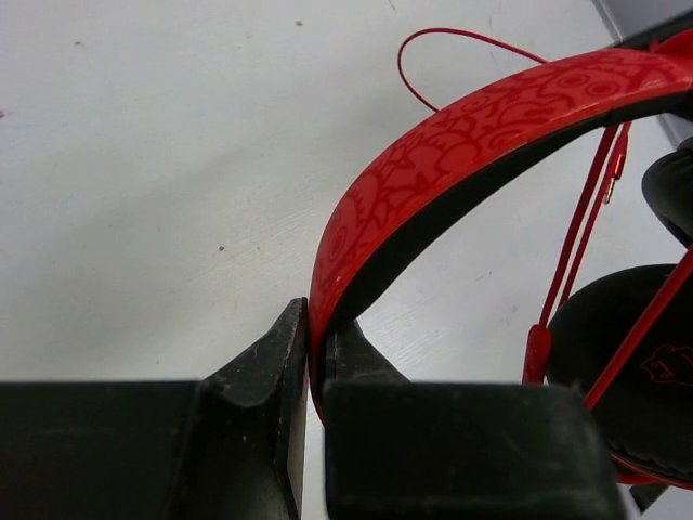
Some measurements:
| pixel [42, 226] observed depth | 14 in |
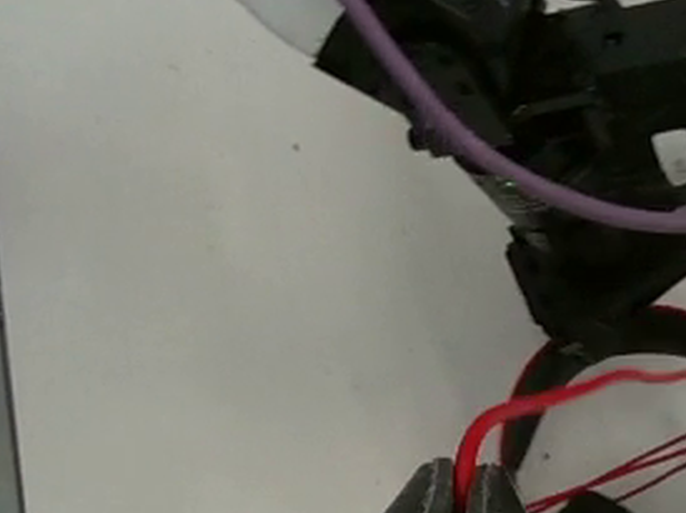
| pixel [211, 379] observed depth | 25 in |
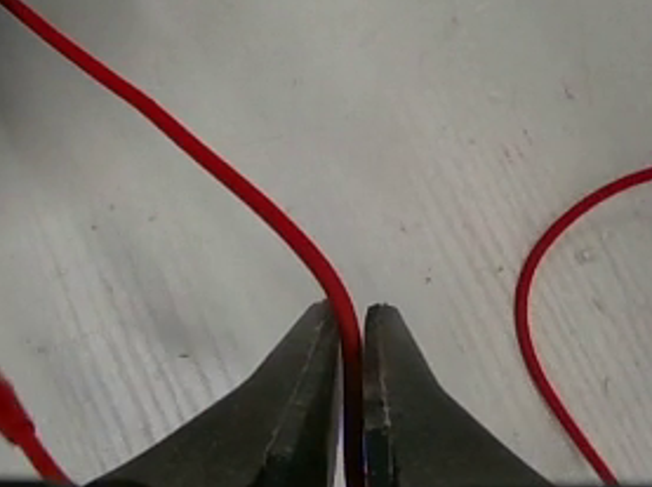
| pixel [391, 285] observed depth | 9 in |
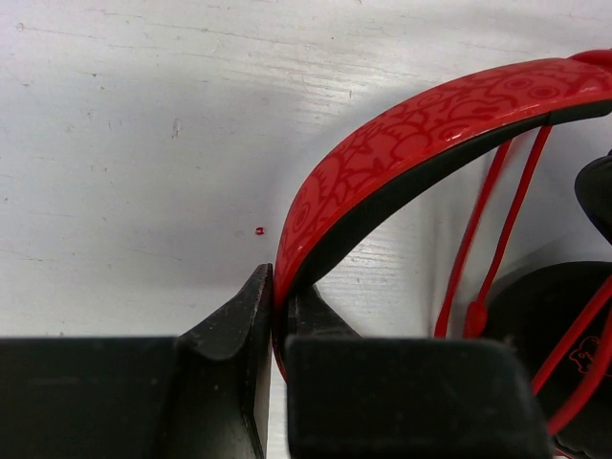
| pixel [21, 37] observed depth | 6 in |
